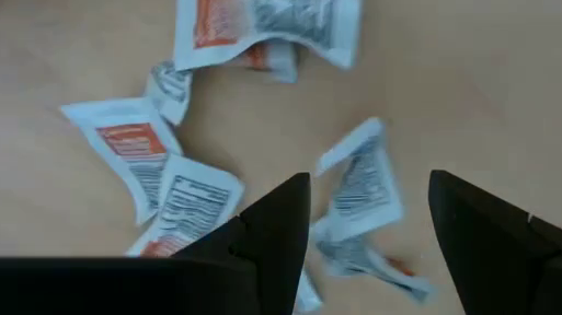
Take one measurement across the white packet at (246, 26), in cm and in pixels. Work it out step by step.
True size ≈ 6.0 cm
Edges: (177, 23), (358, 31)
Size in the image = √((358 - 177)² + (31 - 23)²) = 181 px
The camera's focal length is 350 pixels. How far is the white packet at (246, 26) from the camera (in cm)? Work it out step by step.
Distance from the camera = focal length × true size / size in the image = 350 × 6.0 / 181 = 11.6 cm
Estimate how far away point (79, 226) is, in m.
0.161
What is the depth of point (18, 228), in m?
0.164
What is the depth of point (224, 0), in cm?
11.6
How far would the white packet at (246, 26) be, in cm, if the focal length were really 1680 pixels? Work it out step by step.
Distance from the camera = focal length × true size / size in the image = 1680 × 6.0 / 181 = 55.7 cm
